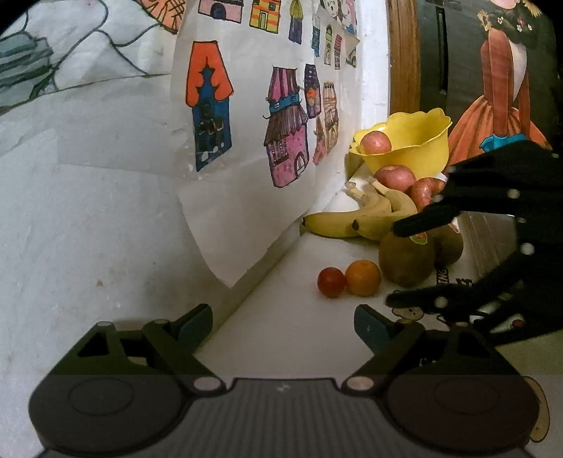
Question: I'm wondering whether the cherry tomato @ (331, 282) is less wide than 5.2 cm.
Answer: yes

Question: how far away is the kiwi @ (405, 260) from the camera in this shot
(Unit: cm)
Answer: 20.5 cm

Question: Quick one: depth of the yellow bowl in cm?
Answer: 46.8 cm

